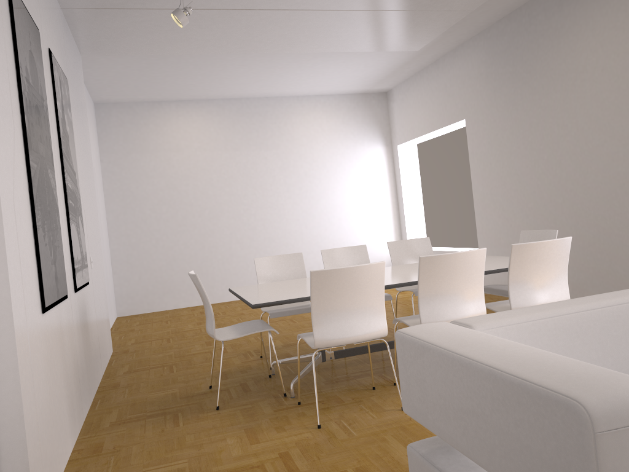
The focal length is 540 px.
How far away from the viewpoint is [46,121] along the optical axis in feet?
11.3

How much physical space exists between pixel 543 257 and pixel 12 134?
319cm

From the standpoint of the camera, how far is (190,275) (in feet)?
12.6

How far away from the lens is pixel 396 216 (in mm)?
10297

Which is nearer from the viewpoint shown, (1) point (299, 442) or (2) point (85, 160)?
(1) point (299, 442)

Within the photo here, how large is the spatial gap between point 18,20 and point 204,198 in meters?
6.42

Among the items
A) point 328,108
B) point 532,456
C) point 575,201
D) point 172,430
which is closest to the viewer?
point 532,456

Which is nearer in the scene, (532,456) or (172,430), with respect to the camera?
(532,456)

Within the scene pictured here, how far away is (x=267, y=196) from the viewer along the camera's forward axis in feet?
31.6

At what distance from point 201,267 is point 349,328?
21.0ft

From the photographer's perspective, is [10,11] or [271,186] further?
[271,186]

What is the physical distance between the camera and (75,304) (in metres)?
3.92

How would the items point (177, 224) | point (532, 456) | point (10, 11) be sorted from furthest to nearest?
point (177, 224)
point (10, 11)
point (532, 456)

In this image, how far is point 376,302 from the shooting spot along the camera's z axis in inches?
131

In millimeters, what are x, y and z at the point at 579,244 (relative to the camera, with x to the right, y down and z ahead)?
(2903, 216, 5965)

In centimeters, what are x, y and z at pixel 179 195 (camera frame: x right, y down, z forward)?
(-228, -49, 921)

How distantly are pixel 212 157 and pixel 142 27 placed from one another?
4.01m

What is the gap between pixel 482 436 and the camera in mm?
1241

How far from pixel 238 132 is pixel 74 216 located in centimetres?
558

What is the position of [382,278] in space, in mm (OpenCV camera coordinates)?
(416, 329, 3310)

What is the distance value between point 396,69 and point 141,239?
16.4 feet

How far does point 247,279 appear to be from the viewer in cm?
949

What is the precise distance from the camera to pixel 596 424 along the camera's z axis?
3.01ft
